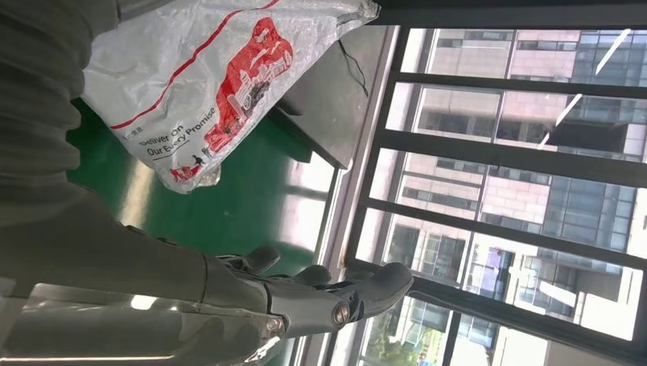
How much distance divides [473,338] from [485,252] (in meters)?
0.690

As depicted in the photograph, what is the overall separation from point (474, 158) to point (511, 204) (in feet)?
1.708

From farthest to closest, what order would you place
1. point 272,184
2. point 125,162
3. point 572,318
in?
point 572,318
point 272,184
point 125,162

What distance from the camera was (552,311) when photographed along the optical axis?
103.78 inches

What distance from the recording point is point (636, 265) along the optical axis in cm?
254.9

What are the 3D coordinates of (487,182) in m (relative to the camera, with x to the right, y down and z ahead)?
(1.453, -0.007, 3.094)

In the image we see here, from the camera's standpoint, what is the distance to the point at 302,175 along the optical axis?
743 millimetres

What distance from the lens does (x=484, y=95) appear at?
3.315 m

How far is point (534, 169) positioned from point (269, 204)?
303.1 centimetres

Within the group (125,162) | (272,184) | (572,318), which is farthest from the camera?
(572,318)

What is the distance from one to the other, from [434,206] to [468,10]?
9.466 ft

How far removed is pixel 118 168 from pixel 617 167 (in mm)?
3518

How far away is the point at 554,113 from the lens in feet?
10.034

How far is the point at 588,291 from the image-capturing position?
8.519 feet

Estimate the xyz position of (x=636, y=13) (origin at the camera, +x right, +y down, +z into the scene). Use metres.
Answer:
(0.353, -0.192, 0.398)

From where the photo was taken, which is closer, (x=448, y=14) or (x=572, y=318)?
(x=448, y=14)

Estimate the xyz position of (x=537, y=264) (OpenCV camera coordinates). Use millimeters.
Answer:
(1707, 648, 2764)

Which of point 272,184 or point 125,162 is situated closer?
point 125,162

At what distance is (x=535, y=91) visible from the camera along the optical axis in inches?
124.64

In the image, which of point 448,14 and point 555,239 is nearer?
point 448,14

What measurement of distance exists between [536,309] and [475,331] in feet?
1.593

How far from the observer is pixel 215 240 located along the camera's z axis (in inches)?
20.84

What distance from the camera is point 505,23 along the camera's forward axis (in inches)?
18.42
